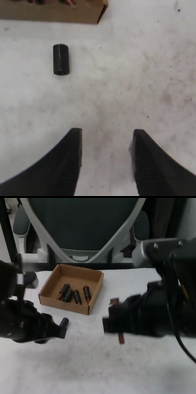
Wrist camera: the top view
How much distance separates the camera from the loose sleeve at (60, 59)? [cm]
Roughly 22.1 cm from the viewpoint.
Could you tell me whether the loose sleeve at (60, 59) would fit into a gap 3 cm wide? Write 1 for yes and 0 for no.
1
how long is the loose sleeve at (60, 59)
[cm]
I'd say 3.5 cm.
